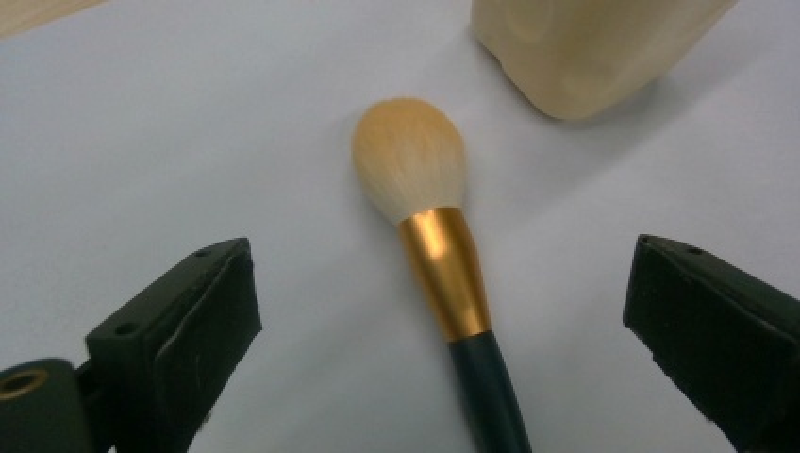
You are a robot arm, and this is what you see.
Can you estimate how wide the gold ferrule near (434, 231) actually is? about 0.9 inches
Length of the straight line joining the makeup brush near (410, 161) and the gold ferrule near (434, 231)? about 1.0 inches
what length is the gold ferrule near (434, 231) about 1.8 inches
